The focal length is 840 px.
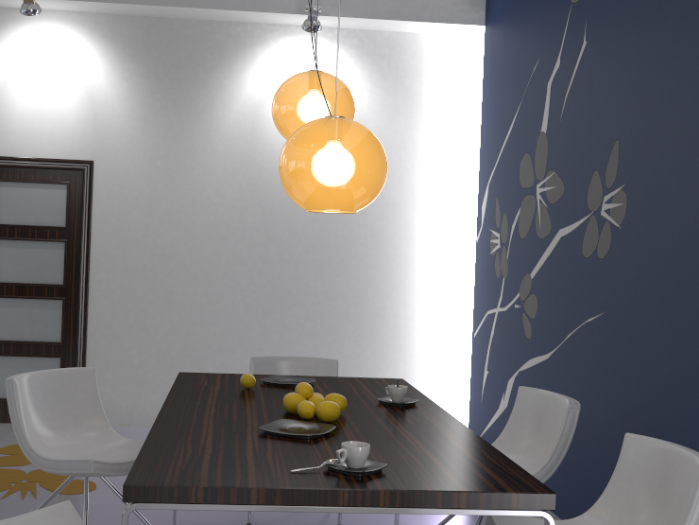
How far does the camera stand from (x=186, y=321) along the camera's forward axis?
6.50 meters

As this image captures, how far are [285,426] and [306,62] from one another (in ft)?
14.1

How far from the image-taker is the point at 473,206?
6800 millimetres

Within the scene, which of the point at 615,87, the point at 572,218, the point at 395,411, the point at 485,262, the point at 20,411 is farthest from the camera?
the point at 485,262

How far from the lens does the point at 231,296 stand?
6.55 m

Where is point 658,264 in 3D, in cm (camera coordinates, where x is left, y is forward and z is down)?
(-134, 372, 1)

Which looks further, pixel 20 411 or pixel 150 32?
pixel 150 32

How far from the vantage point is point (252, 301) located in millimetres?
6570

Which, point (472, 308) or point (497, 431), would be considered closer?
point (497, 431)

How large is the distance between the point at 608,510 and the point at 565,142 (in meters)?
2.43

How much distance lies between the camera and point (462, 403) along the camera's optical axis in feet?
22.3

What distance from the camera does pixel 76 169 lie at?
6373 millimetres

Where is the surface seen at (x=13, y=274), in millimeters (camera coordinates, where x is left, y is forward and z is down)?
(2606, 6357, 96)

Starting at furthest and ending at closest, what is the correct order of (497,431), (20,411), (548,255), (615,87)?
1. (497,431)
2. (548,255)
3. (615,87)
4. (20,411)

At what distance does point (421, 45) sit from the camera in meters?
6.73

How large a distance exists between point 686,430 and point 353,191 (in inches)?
71.1

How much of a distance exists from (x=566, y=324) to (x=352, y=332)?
2.31 m

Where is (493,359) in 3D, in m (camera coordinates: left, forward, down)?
(-1.01, 5.95, 0.68)

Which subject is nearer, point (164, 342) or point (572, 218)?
point (572, 218)

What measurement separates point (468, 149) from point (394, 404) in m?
3.74

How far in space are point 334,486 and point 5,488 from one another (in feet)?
10.4

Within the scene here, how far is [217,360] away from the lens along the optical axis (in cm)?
654

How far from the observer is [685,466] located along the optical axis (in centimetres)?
272
